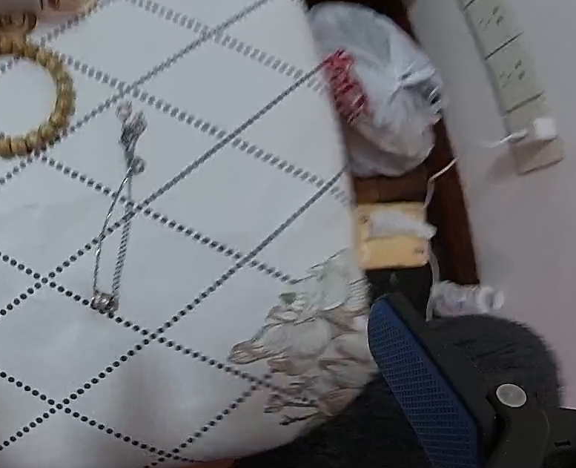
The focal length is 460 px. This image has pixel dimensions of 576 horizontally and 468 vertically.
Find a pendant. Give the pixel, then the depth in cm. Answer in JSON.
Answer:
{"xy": [118, 211], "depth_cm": 22.1}

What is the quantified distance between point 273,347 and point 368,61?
490mm

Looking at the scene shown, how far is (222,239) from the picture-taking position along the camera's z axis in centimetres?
23.8

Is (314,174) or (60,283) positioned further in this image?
(314,174)

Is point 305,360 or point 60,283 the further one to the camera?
point 305,360

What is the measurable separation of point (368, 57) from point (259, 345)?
0.503 meters

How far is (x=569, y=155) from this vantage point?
526mm

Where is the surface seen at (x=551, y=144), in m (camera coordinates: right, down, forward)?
(0.371, -0.103, 0.547)

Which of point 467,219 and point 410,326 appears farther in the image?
point 467,219

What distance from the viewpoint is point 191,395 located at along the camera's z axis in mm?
224

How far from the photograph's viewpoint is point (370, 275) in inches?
26.92

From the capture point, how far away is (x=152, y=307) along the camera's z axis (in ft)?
0.729

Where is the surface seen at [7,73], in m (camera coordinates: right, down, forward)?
(-0.154, -0.088, 0.207)

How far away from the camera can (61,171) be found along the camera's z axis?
21.3 centimetres

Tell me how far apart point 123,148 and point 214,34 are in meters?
0.090

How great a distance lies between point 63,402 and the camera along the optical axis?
0.201 m

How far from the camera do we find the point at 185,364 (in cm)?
22.5

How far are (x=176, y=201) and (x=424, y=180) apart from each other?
2.073 feet
